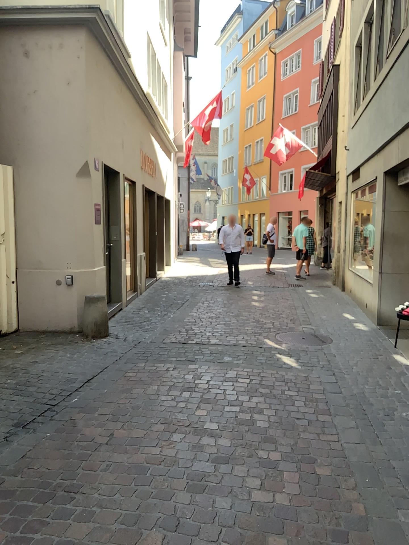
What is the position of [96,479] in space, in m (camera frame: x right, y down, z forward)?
(-0.61, 1.15, 2.54)

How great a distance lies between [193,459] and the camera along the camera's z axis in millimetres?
2754

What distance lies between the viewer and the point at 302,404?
3.68m

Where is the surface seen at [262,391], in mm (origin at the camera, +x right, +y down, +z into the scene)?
(490, 1045, 3953)

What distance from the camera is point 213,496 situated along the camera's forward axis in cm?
239

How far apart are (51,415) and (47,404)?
0.23 metres

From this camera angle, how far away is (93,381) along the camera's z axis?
4.17 meters

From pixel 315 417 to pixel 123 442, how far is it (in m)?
1.44

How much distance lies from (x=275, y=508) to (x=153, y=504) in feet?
2.01

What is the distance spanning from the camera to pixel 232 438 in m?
3.05

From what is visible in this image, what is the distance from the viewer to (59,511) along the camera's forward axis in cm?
226

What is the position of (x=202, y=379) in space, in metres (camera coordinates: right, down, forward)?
(-0.03, 1.01, 4.27)

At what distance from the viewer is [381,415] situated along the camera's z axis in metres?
3.51

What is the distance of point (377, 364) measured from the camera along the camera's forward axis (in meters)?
4.78

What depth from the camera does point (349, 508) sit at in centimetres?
233
